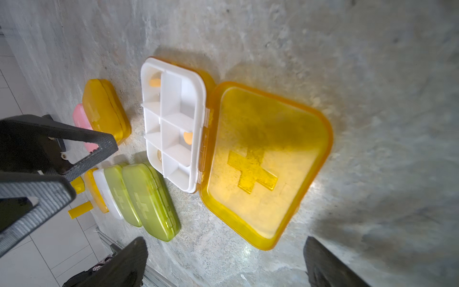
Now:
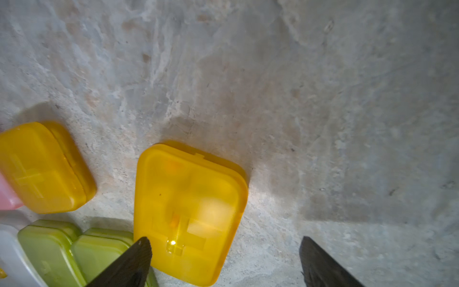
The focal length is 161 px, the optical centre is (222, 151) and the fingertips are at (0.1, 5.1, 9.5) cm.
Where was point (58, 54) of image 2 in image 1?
[99, 27]
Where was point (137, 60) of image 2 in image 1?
[125, 1]
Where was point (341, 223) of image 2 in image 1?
[303, 83]
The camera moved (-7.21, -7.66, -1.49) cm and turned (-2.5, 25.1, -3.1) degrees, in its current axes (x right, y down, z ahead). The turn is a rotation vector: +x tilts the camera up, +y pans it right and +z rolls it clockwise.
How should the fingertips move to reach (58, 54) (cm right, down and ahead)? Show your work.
Match in image 1: (99, 27)
Lens distortion: small
Corrected for the turn = (99, 27) rotated by (2.5, -25.1, 3.1) degrees = (-86, -96)
Parallax in y = -96 - 54 = -150 px
Pixels from centre = -96 - 151 = -247 px
Depth = (focal length * move down - pixels from centre * move ahead) / parallax = (161 * (-7.66) - (-247) * (-1.49)) / (-150) = (-1233.26 - 368.03) / (-150) = -1601.29 / (-150) = 10.7 cm
Right of the camera: about -10.9 cm
Down from the camera: about -6.0 cm
Offset = (right, down, depth) - fingertips = (-10.9, -6.0, 10.7) - (0.1, 5.1, 9.5) = (-11.0, -11.1, 1.2) cm
If I closed now, would that point be between the fingertips? no
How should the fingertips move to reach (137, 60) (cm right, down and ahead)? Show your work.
Match in image 1: (125, 1)
Lens distortion: small
Corrected for the turn = (125, 1) rotated by (2.5, -25.1, 3.1) degrees = (-14, -111)
Parallax in y = -111 - 60 = -171 px
Pixels from centre = -111 - 151 = -262 px
Depth = (focal length * move down - pixels from centre * move ahead) / parallax = (161 * (-7.66) - (-262) * (-1.49)) / (-171) = (-1233.26 - 390.38) / (-171) = -1623.64 / (-171) = 9.5 cm
Right of the camera: about -5.0 cm
Down from the camera: about -5.0 cm
Offset = (right, down, depth) - fingertips = (-5.0, -5.0, 9.5) - (0.1, 5.1, 9.5) = (-5.1, -10.1, 0.0) cm
If I closed now, would that point be between the fingertips? no
